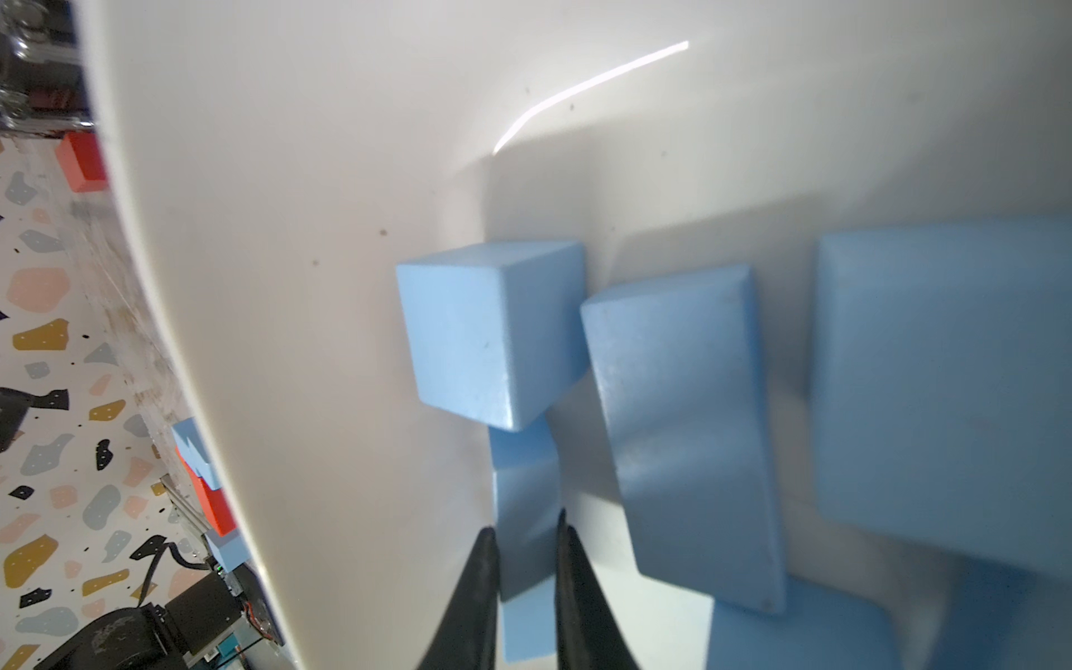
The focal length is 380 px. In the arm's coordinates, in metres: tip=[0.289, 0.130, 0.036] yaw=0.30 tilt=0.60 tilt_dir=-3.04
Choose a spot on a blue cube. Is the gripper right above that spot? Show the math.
Blue cube: at (671, 331)
Where the gripper would land: (531, 547)
Offset right in the image ≈ 0.027 m
Offset up in the image ≈ 0.060 m
Image right, in the arm's axes = (cos(yaw), sin(yaw)) = (cos(0.30), sin(0.30)) = (0.955, 0.296)
Image up, in the arm's axes = (-sin(yaw), cos(yaw)) = (-0.296, 0.955)
Move = offset right * image right + offset up * image up = 0.027 * (0.955, 0.296) + 0.060 * (-0.296, 0.955) = (0.008, 0.065) m
Goal = tip + move = (0.289, 0.130) + (0.008, 0.065) = (0.297, 0.195) m
Length of the move = sqrt(0.008^2 + 0.065^2) = 0.065 m
Lined up (within 0.02 m)? 0.065 >= 0.02, so no
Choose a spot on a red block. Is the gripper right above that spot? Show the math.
Red block: at (84, 145)
Where the gripper would land: (531, 547)
Offset right in the image ≈ -0.372 m
Offset up in the image ≈ 0.103 m
Image right, in the arm's axes = (cos(yaw), sin(yaw)) = (cos(0.30), sin(0.30)) = (0.955, 0.296)
Image up, in the arm's axes = (-sin(yaw), cos(yaw)) = (-0.296, 0.955)
Move = offset right * image right + offset up * image up = -0.372 * (0.955, 0.296) + 0.103 * (-0.296, 0.955) = (-0.386, -0.012) m
Goal = tip + move = (0.289, 0.130) + (-0.386, -0.012) = (-0.097, 0.118) m
Length of the move = sqrt((-0.386)^2 + (-0.012)^2) = 0.386 m
Lined up (within 0.02 m)? 0.386 >= 0.02, so no
